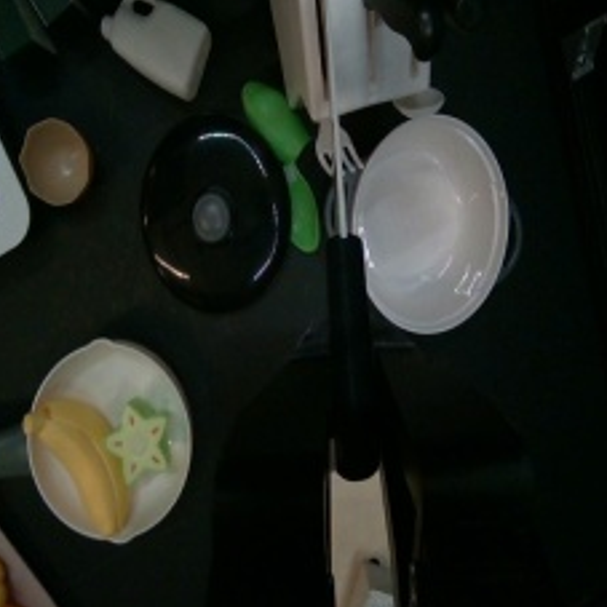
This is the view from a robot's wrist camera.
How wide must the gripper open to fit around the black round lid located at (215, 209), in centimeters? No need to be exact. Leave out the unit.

11

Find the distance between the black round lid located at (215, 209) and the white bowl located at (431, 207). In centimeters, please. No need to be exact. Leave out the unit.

17

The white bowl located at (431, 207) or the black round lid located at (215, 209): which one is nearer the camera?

black round lid

